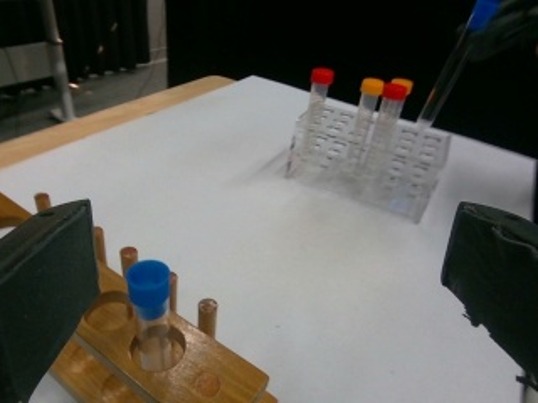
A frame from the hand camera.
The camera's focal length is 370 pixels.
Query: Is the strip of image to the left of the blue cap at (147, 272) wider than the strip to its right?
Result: no
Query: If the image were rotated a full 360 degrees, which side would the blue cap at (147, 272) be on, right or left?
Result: left
